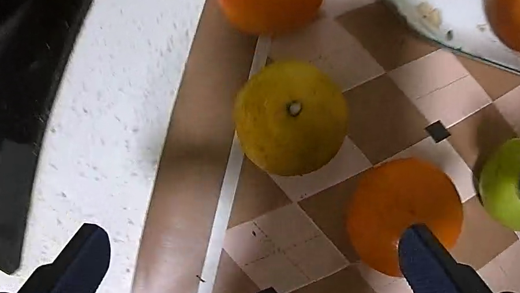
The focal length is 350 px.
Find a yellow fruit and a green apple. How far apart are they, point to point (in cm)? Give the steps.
Yellow fruit: at (290, 112), depth ≈ 14.8 cm
Green apple: at (501, 174), depth ≈ 15.9 cm
Gap in the image plane ≈ 12.6 cm
Depth gap = 15.9 - 14.8 = 1.1 cm
Distance = √(gap in the image plane² + depth gap²) = √(12.6² + 1.1²) = 12.6 cm
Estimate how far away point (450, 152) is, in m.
0.197
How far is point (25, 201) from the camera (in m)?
0.202
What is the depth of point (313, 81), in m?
0.160
